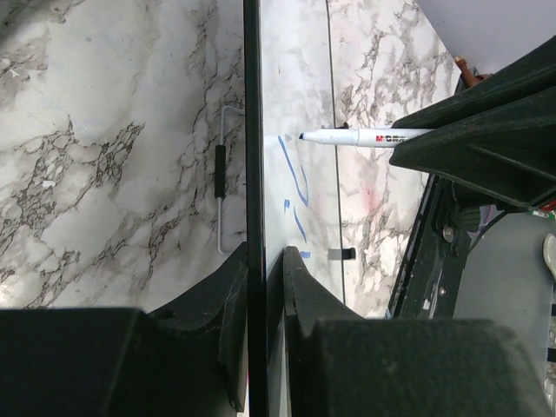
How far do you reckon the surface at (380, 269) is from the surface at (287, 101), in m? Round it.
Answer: approximately 0.36 meters
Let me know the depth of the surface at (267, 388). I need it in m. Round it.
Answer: approximately 0.11 meters
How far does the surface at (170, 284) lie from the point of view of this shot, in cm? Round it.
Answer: approximately 30 centimeters
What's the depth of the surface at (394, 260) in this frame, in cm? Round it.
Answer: approximately 49 centimeters
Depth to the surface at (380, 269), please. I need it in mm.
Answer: approximately 466 millimeters
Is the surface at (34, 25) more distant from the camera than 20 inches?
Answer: nope
